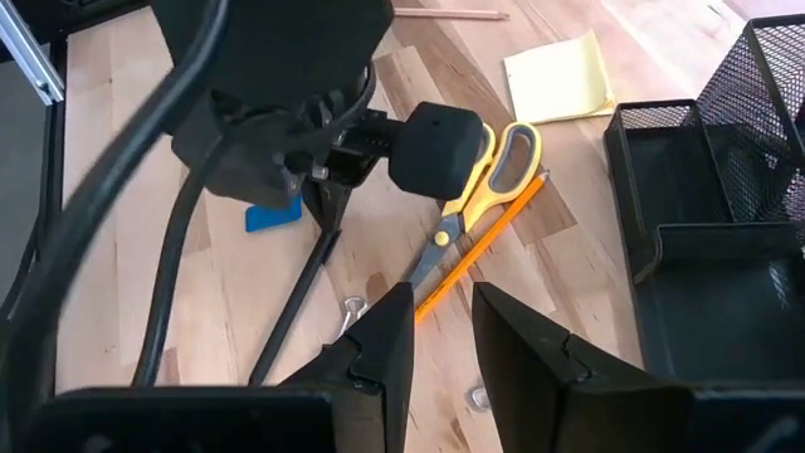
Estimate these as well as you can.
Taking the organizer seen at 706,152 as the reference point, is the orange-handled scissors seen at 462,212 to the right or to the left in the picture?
left
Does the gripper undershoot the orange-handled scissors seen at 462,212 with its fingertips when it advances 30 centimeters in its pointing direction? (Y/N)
N
